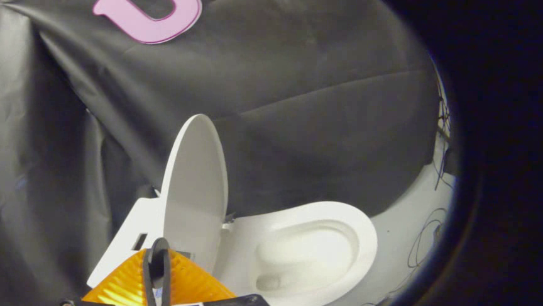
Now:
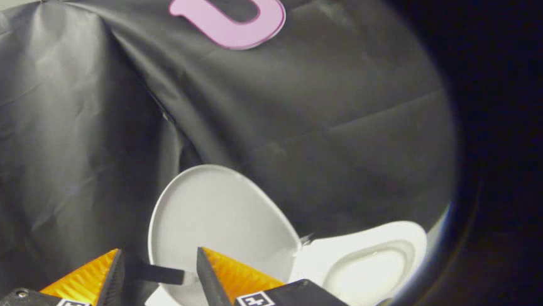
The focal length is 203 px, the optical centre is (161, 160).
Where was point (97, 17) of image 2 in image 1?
[28, 21]
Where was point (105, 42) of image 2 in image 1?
[32, 45]
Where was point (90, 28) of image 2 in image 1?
[20, 32]
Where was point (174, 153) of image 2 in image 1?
[96, 145]
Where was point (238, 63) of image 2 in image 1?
[154, 57]
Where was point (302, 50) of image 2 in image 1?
[217, 41]
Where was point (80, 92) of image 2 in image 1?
[8, 97]
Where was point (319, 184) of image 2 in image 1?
[240, 166]
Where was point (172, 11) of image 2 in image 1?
[95, 11]
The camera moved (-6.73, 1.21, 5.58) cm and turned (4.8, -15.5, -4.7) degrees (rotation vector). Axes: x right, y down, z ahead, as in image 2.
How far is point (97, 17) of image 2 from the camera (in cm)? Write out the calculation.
Same point in image 1: (28, 21)
Lens distortion: too large to triangulate
Depth by eye: about 54.3 cm
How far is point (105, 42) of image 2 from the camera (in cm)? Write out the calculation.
Same point in image 1: (32, 45)
Lens distortion: too large to triangulate
Depth by eye: about 52.2 cm
